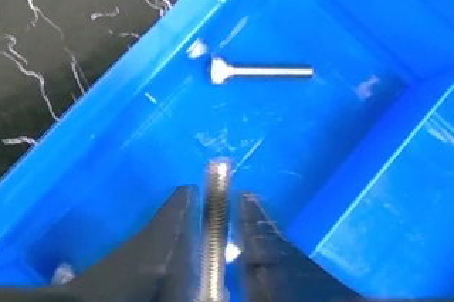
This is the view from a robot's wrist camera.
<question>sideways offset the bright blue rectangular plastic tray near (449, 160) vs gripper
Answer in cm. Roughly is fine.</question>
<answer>11cm to the right.</answer>
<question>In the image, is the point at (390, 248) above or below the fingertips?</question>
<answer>Below.</answer>
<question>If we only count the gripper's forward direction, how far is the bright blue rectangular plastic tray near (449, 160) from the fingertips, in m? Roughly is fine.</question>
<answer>0.08m.</answer>
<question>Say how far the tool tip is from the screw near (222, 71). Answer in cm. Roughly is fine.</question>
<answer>11cm.</answer>
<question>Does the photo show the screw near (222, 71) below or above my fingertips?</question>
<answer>Above.</answer>
